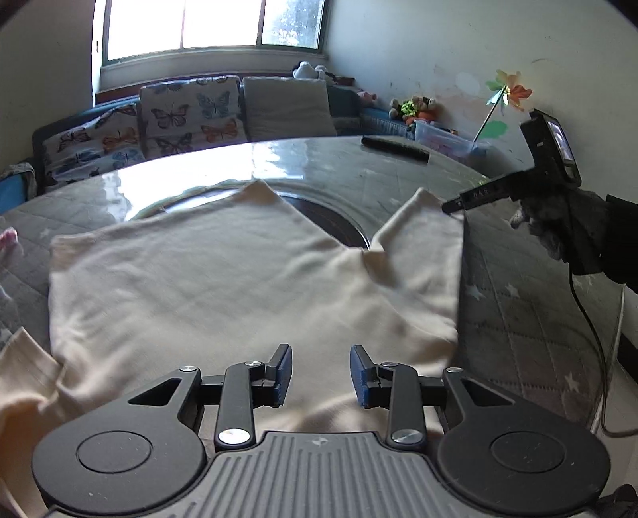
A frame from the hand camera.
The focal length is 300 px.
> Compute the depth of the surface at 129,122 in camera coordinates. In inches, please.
47.3 in
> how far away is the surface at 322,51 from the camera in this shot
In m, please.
2.309 m
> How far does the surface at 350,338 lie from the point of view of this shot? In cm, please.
20.5 cm
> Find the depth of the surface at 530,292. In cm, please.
28.2 cm
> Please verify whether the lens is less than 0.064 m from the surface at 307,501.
yes
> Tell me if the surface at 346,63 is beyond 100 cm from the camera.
yes
